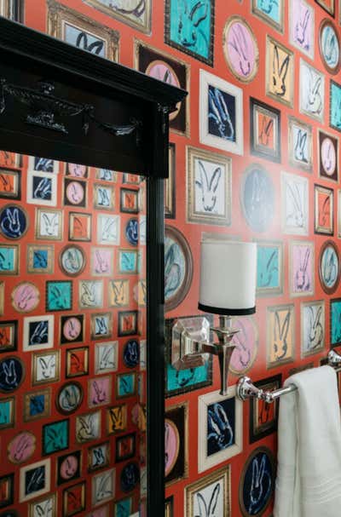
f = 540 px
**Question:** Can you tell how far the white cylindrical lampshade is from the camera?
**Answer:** About 104.0 cm.

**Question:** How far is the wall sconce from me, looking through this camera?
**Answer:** About 103.7 cm.

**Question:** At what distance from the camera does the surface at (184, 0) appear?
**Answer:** About 111.7 cm.

